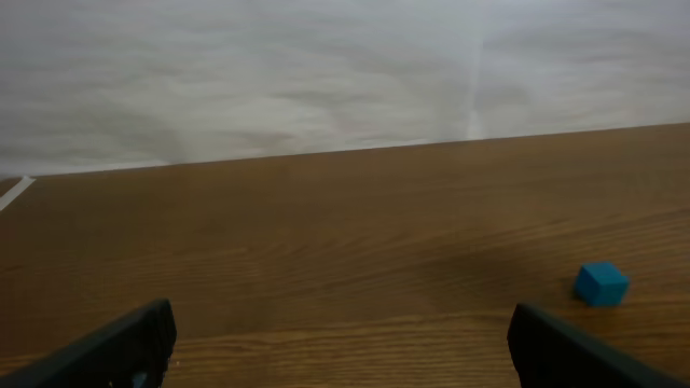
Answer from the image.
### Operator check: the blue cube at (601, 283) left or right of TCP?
right

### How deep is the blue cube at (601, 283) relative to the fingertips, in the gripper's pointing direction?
roughly 173 millimetres

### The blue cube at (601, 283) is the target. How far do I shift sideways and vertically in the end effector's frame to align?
213 millimetres right, 125 millimetres down

